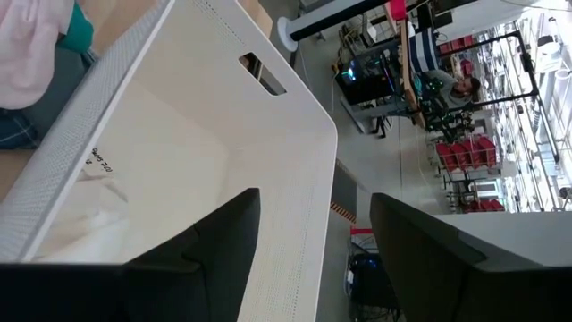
**Question:** Tell me the distance from the viewpoint to the plaid shirt at (19, 134).
[A] 118 cm
[B] 14 cm
[C] 29 cm
[D] 58 cm
**Answer:** [C] 29 cm

**Question:** side-to-side offset of the plaid shirt at (19, 134) from fingertips
[A] 28 cm to the left
[B] 28 cm to the right
**Answer:** [A] 28 cm to the left

